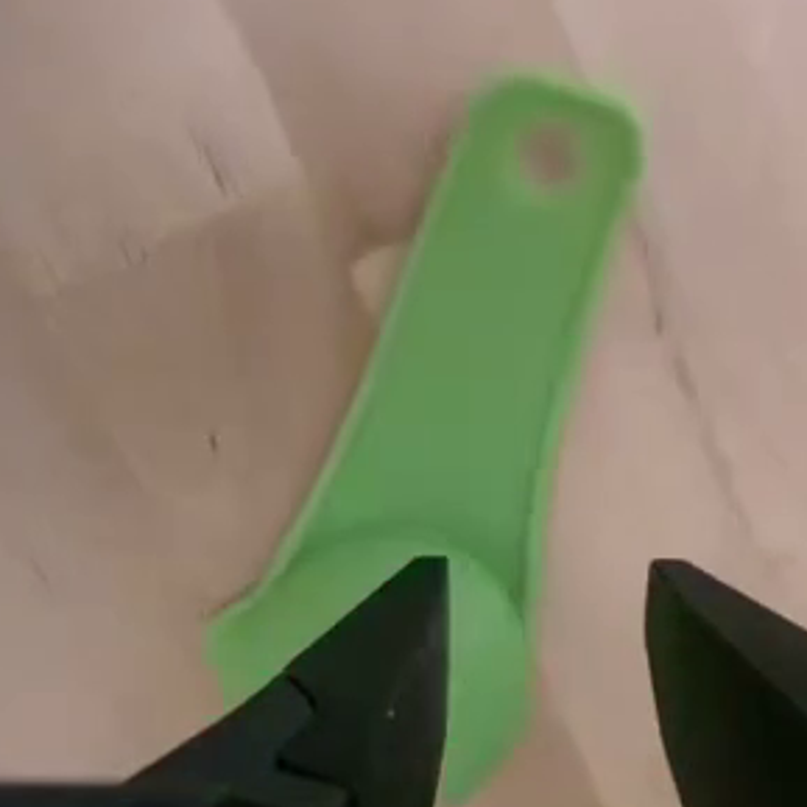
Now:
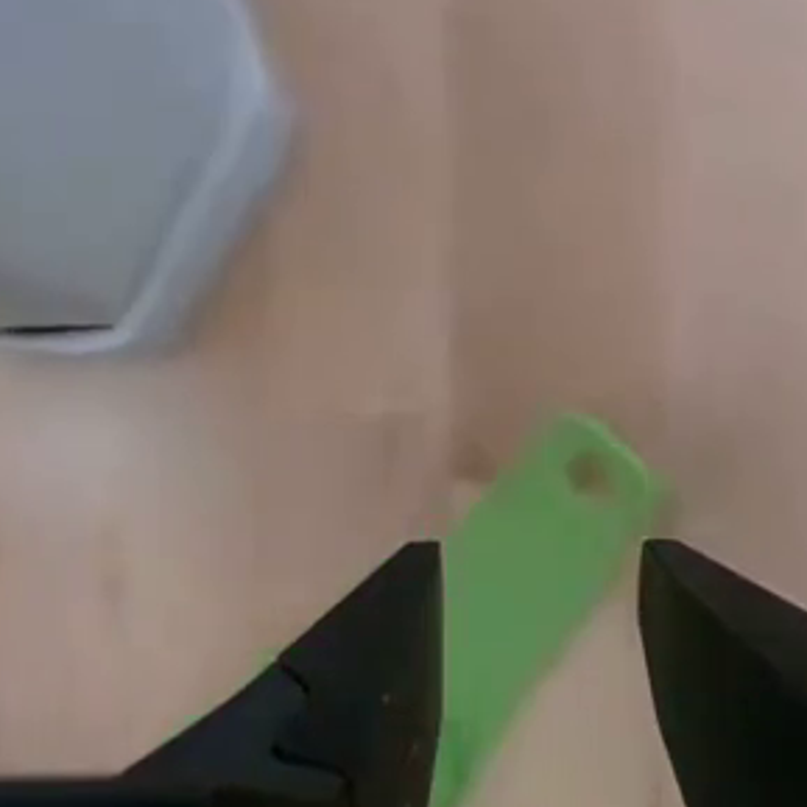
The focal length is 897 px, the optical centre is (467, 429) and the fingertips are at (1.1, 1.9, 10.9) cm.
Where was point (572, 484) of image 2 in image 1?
[533, 174]
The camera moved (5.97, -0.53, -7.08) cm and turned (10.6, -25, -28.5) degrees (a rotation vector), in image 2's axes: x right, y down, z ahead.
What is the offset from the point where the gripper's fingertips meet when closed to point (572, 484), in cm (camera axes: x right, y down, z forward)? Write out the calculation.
Match in image 1: (533, 174)
Lens distortion: small
Corrected for the turn = (533, 174) rotated by (-10.6, 25, 28.5) degrees = (1037, 491)
Parallax in x = 1037 - 572 = 465 px
Pixels from centre = 1037 - 467 = 570 px
Depth = (focal length * move right - pixels from centre * move ahead) / parallax = (897 * 5.97 - 570 * (-7.08)) / 465 = (5355.09 - (-4035.6)) / 465 = 9390.69 / 465 = 20.2 cm
Right of the camera = (x - centre x) * depth / focal length = (572 - 467) * 20.2 / 897 = 2.4 cm
Down from the camera = (y - centre y) * depth / focal length = (484 - 429) * 20.2 / 897 = 1.2 cm
Offset = (right, down, depth) - fingertips = (2.4, 1.2, 20.2) - (1.1, 1.9, 10.9) = (1.3, -0.7, 9.3) cm
Would the fingertips close on that exact spot? no
